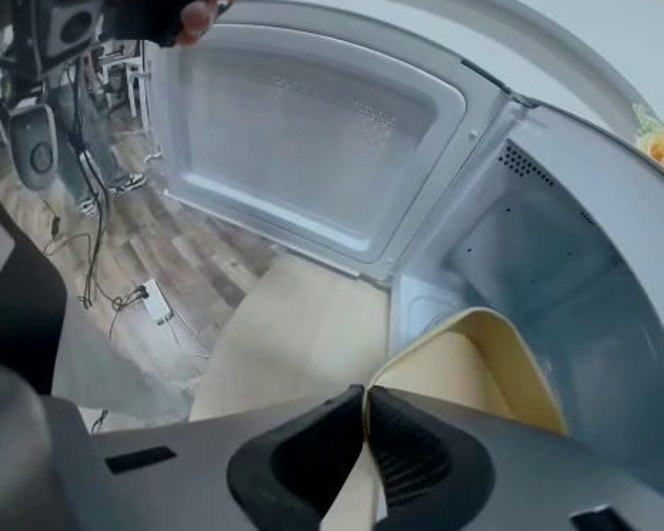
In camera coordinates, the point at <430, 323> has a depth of 21.6 centimeters.
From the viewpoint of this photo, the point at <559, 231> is 15.7 centimeters away.
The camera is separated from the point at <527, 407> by 10.1 centimeters.
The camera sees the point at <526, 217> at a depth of 16.7 centimeters.
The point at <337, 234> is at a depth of 25.0 centimeters.
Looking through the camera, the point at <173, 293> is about 96.3 centimeters away.
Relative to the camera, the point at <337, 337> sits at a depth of 23.7 centimeters.
